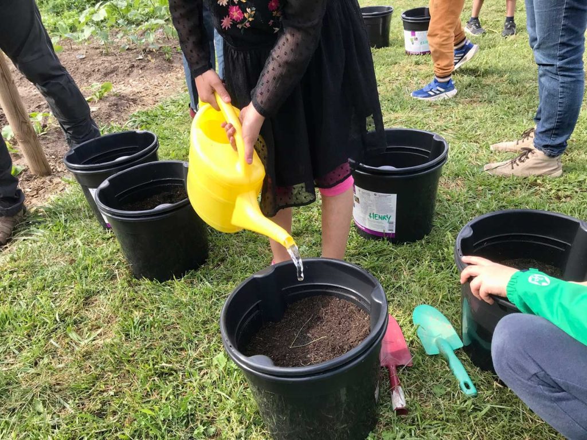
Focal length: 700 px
**Question:** I need to know which is nearer the camera, the pink plastic trowel at column 393, row 361 or the black plastic bucket at column 155, row 226.
**Answer:** the pink plastic trowel

**Question:** Give an estimate of the overall length of the black plastic bucket at column 155, row 226. I need it in m. No need to be exact.
**Answer:** 0.3 meters

**Question:** The teal plastic trowel at column 441, row 342 — depth? I need it in m. No need to be exact.
**Answer:** 1.6 meters

**Question:** Give me the range from the camera to the brown leather boot at column 528, row 165. I need it in m. No need to be exact.
**Answer:** 2.2 meters

**Question:** Is the teal plastic trowel at column 441, row 342 more than 0.036 meters wide, edge to edge?
**Answer:** yes

**Question:** What's the camera's distance to the yellow watering can? I need it in m. No need to be exact.
**Answer:** 1.4 meters

